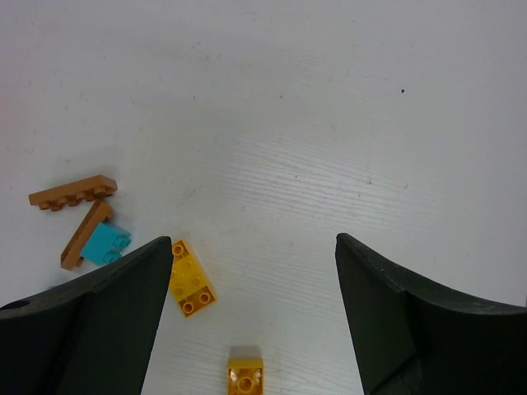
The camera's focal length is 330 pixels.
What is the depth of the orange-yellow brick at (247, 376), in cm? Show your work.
Real size ≈ 3.1 cm
Endpoints: (227, 376), (263, 376)
Size in the image = 263 - 227 = 36 px
Depth = focal length * real size / size in the image = 330 * 3.1 / 36 = 28.4 cm
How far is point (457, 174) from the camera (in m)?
0.328
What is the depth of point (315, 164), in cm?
32.2
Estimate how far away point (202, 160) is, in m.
0.316
